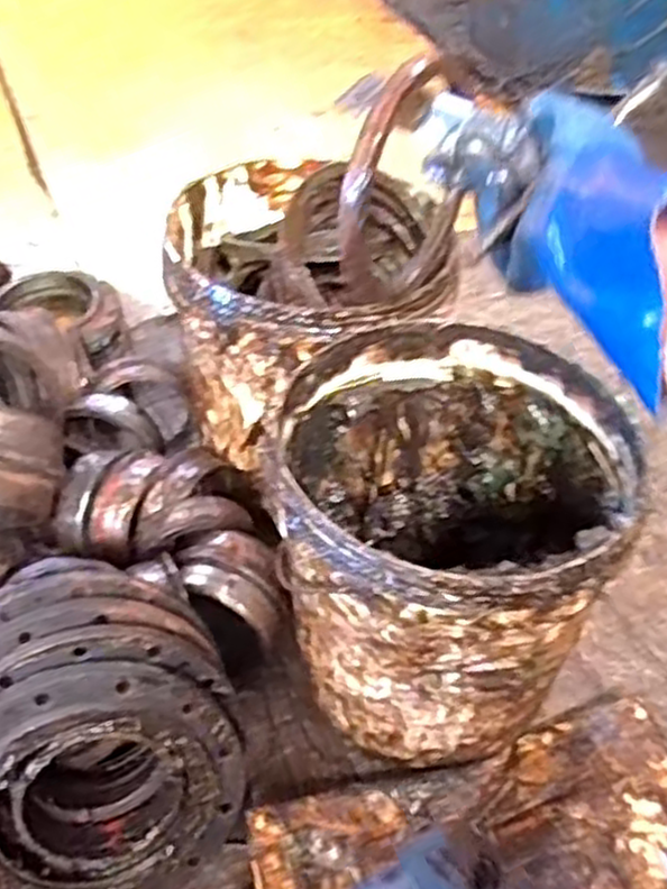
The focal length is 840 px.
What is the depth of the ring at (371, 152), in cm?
61.7
